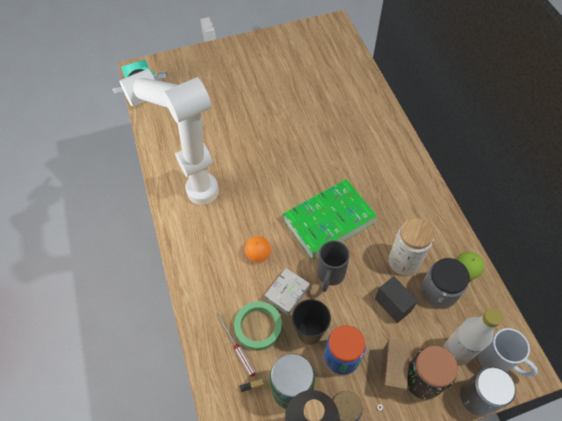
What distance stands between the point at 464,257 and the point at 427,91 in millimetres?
633

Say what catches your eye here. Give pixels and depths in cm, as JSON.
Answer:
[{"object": "can", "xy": [487, 391], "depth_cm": 95.7}, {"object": "box", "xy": [395, 299], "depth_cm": 109.1}]

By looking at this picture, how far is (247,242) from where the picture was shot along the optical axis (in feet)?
3.931

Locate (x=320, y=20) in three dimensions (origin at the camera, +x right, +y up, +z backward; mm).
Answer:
(127, 603, -1636)

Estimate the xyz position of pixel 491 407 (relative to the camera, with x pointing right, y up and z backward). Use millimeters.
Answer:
(391, -366, -957)

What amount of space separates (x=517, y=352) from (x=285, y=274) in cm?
50.8

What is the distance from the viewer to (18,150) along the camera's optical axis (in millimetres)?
2332

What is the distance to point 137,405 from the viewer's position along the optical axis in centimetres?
176.9

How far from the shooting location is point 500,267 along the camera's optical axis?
1447 millimetres

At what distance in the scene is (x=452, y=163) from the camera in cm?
155.0

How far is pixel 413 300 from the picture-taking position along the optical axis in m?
1.089

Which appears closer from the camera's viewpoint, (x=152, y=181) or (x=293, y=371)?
(x=293, y=371)

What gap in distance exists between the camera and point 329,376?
1082 millimetres

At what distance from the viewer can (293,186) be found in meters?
1.323

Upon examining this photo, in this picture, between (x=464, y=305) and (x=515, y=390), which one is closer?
(x=515, y=390)

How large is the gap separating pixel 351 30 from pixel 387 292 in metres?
0.899

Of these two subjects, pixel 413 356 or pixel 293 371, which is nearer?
pixel 293 371

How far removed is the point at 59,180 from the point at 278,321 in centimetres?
152.7
